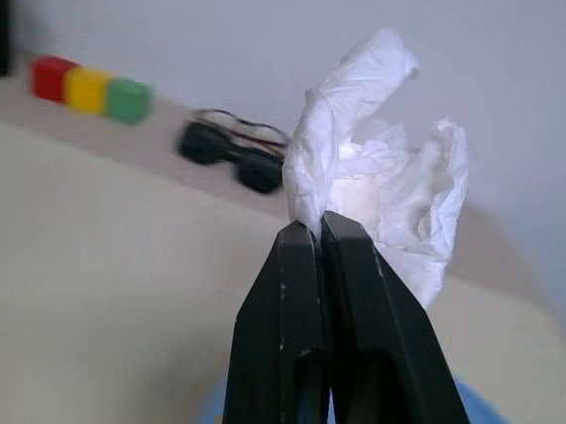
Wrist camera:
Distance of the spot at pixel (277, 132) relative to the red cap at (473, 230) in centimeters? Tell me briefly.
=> I'd need a view that shows the red cap, and this one doesn't.
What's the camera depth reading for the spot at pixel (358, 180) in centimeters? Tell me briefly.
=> The distance between the lens and the spot at pixel (358, 180) is 13.2 cm.
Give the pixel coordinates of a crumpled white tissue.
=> (383, 184)
